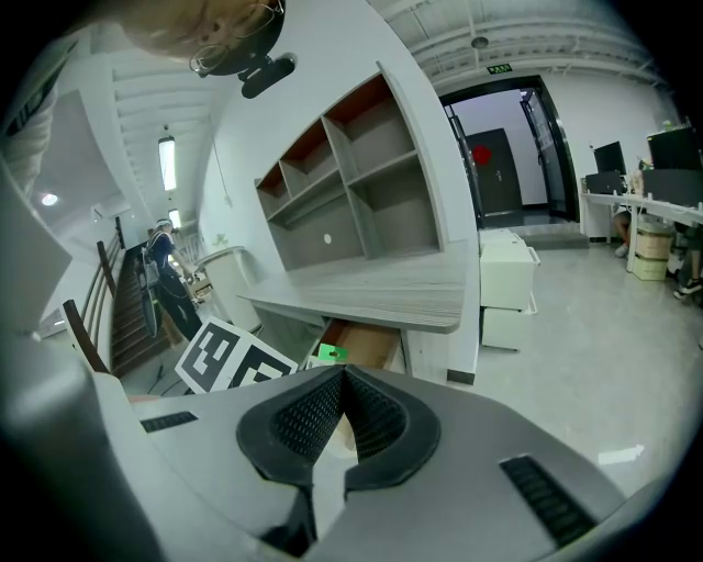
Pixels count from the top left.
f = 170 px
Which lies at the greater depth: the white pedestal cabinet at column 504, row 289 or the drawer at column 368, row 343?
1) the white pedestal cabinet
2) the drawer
1
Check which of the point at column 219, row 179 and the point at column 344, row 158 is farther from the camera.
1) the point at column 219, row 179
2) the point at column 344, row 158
1
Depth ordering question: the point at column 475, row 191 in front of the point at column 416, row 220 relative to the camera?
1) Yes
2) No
2
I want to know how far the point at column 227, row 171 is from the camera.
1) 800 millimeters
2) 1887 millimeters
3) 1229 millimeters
3
